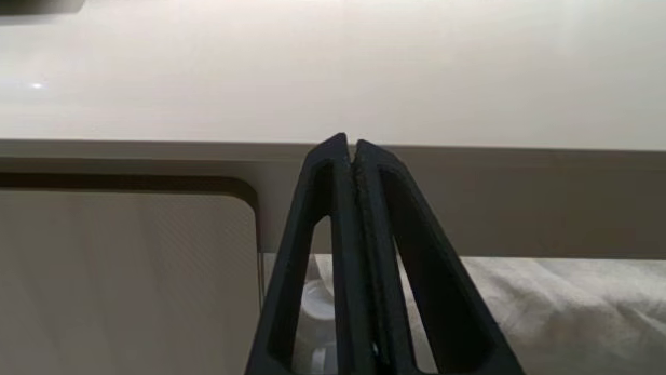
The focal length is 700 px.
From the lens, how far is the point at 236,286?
47.4cm

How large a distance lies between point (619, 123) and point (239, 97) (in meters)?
0.228

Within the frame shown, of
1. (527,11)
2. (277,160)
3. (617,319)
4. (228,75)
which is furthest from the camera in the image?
(617,319)

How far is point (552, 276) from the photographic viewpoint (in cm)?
75.1

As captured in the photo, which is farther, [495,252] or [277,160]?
[495,252]

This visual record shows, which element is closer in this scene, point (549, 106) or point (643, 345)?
point (549, 106)

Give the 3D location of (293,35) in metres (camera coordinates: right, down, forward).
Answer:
(-0.028, -0.106, 0.486)

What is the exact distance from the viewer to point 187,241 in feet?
1.448

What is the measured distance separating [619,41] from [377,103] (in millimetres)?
186

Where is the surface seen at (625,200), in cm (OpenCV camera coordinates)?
(17.6, 0.8, 43.2)

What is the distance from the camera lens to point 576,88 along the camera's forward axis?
1.481 feet

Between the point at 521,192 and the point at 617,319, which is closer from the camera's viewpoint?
the point at 521,192

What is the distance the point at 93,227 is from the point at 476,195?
0.779ft

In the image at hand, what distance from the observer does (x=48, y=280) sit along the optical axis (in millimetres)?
470

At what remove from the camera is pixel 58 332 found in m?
0.512

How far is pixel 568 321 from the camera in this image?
0.738 meters

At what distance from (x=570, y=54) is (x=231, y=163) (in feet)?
0.790

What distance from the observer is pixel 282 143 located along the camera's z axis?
0.400 metres

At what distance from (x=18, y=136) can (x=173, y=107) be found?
0.090 m

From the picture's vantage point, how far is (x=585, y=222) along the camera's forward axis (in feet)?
1.465

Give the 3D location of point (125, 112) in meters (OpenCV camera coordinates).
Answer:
(-0.125, -0.045, 0.415)

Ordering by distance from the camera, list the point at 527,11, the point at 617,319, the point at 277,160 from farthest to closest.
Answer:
the point at 617,319, the point at 527,11, the point at 277,160

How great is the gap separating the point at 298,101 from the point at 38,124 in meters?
0.155
